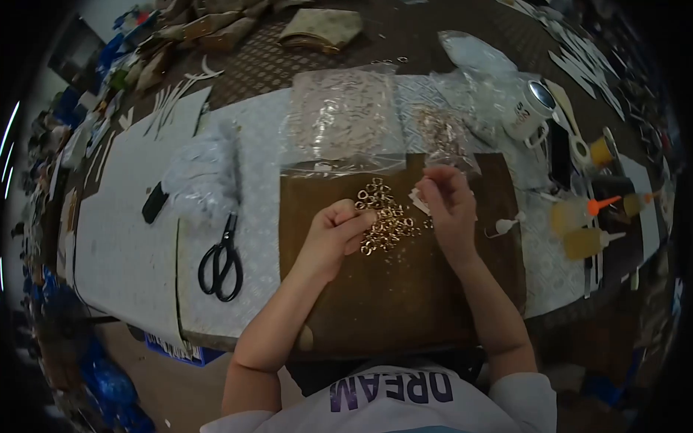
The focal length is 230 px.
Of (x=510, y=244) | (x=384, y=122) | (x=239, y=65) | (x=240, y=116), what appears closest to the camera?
(x=510, y=244)

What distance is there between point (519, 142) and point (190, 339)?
0.861 meters

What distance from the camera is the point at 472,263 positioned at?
26.1cm

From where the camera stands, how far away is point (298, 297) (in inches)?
10.99

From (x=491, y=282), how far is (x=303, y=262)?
0.858ft

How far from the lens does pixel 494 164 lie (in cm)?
38.6

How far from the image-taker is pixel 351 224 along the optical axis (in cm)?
28.5

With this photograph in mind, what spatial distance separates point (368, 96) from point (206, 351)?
1.191m

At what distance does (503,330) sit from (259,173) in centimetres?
51.8

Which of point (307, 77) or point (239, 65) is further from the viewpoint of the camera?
point (239, 65)

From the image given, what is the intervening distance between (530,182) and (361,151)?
37.8cm

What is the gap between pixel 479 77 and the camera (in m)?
0.414

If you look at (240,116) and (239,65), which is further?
(239,65)

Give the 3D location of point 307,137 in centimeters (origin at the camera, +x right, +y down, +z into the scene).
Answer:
(-7.4, -15.3, 42.1)

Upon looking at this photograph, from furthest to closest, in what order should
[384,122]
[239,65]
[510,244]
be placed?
[239,65], [384,122], [510,244]

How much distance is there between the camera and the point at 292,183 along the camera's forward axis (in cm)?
39.7

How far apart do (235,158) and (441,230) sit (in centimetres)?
41.3

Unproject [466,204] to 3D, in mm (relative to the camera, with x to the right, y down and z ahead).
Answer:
(145, -16, 249)

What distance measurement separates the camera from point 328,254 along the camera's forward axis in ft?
0.905

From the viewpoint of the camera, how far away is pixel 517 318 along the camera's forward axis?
0.841ft

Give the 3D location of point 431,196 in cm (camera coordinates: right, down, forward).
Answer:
(10.6, -2.5, 26.9)

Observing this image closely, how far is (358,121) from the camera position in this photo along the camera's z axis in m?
0.413

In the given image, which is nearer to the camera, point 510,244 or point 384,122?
point 510,244
